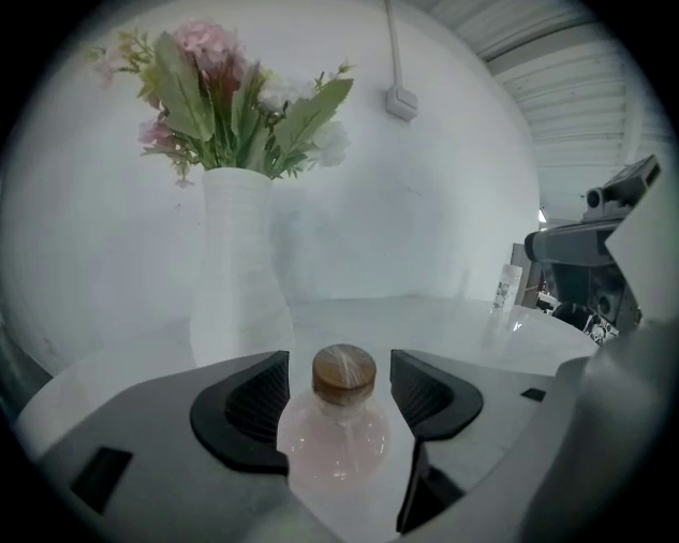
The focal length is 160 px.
**What's the range from the camera to the surface at x=329, y=224? (in centimeters) Return JSON.**
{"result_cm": 38.1}

**What's the depth to the surface at x=480, y=254? (in centimeters) Return JSON.**
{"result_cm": 59.1}

**From the surface at x=232, y=215, how far is the surface at x=329, y=224? (in centimeters) Return JSON.**
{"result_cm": 29.2}

**the depth at the surface at x=459, y=156? (in centimeters) Return JSON.**
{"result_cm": 45.3}

**Is the surface at x=232, y=215 nearer the camera than the surface at x=344, y=252, or is it the reverse? Return JSON.**
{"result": "surface at x=232, y=215"}

**Measure the straight-line distance from the surface at x=401, y=138 to the surface at x=480, y=254. (in centimeters) Return JSON.**
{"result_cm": 59.0}

**How far from the camera would you say the surface at x=296, y=192 is? (in centimeters) Return JSON.**
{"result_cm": 34.2}

